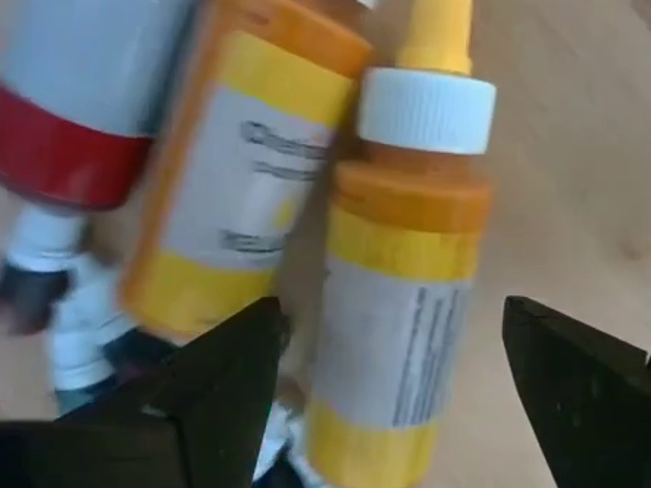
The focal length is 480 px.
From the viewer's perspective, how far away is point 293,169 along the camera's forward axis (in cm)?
9.8

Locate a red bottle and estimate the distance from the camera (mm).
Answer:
(83, 105), 100 mm

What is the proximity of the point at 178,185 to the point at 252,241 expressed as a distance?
0.019 metres

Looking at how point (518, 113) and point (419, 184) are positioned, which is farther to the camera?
point (518, 113)

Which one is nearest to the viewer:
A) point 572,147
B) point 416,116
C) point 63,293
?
point 416,116

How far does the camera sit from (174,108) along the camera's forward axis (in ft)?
0.321

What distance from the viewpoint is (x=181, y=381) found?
0.225 feet

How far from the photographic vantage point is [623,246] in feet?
0.376

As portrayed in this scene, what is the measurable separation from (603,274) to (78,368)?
0.484 ft

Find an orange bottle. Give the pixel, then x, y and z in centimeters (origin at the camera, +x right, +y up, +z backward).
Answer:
(403, 310), at (1.6, -1.4, -9.8)

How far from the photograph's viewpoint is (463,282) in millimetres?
99

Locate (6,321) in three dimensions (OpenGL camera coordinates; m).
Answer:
(-0.090, -0.022, -0.139)

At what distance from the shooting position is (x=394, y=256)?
9.3 centimetres

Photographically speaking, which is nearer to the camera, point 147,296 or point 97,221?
point 147,296

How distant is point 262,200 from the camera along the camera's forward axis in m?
0.099

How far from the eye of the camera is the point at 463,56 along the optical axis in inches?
3.66

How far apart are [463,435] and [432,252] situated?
0.247 ft

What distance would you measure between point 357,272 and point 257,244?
23 millimetres

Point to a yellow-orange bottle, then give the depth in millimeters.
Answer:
(243, 171), 95 millimeters

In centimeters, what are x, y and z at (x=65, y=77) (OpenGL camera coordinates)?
(-5.2, 3.3, -9.8)
